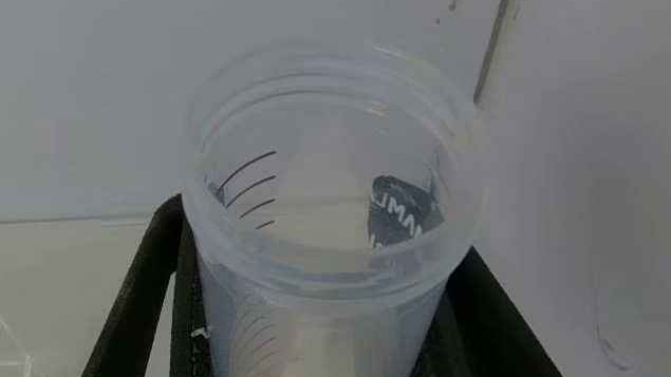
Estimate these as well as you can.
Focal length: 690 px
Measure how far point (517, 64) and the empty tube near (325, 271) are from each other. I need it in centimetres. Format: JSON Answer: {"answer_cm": 18.7}
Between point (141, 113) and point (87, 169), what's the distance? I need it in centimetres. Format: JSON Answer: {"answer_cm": 4.8}
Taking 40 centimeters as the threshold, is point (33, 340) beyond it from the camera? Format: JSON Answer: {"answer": false}
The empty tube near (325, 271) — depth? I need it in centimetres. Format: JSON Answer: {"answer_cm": 11.1}
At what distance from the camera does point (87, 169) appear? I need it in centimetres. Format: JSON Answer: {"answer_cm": 32.7}
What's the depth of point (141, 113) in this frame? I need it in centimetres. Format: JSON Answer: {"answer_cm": 30.3}
